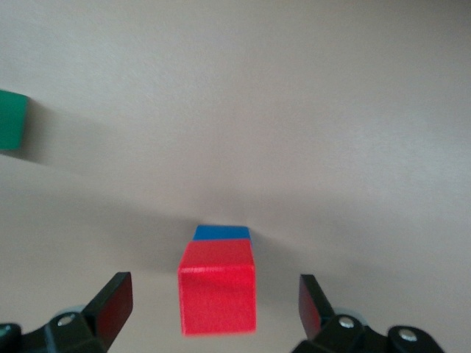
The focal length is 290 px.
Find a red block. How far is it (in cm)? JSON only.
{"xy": [216, 268], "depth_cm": 18.7}
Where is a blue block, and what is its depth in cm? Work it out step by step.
Position in the image: (204, 232)
Edges: (195, 232), (249, 232)
Span in pixels = 249 - 195 = 54 px
Physical span: about 4.8 cm
Distance from the camera = focal length * physical span / span in pixels = 290 * 4.8 / 54 = 25.8 cm
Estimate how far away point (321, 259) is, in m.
0.283
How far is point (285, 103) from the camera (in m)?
0.264
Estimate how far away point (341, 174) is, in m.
0.274
